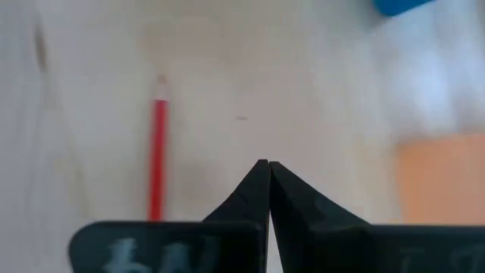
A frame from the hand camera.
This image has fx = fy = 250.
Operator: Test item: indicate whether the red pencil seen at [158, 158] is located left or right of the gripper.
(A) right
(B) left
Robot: B
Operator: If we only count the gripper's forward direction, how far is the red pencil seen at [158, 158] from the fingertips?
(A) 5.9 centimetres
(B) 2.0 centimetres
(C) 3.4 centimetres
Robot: C
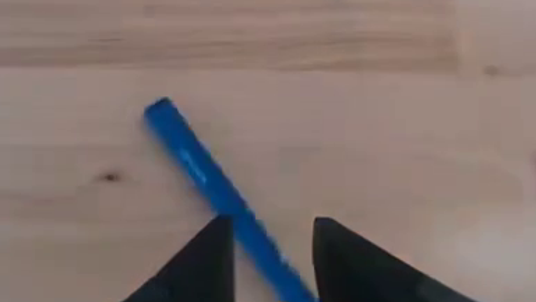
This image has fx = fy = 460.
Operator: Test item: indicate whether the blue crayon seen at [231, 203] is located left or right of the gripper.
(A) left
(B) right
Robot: A
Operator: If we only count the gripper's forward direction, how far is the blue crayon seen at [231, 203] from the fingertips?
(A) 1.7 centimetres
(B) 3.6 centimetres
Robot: A
